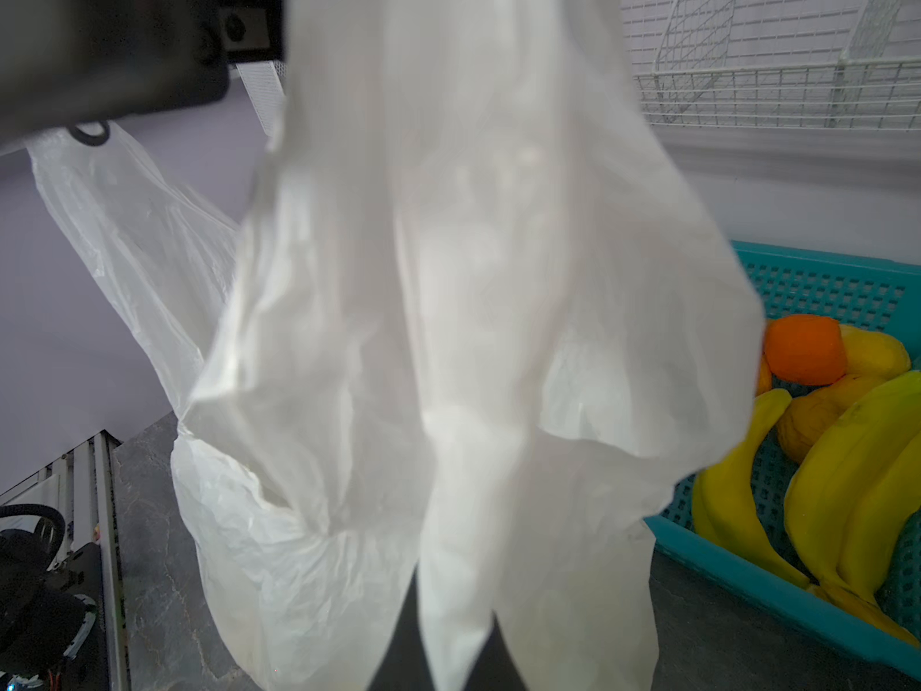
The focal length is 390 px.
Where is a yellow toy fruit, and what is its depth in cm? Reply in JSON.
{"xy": [878, 356], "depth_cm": 35.8}
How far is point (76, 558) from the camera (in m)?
0.471
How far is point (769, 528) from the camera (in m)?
0.331
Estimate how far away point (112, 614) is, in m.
0.414
